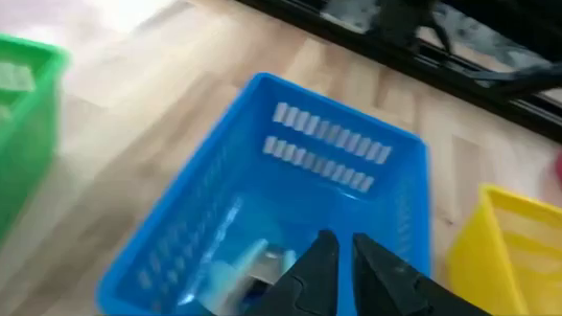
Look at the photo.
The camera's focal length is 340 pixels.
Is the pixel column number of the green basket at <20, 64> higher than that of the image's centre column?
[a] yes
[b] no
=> b
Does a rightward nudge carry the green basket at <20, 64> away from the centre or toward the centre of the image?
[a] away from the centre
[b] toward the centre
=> b
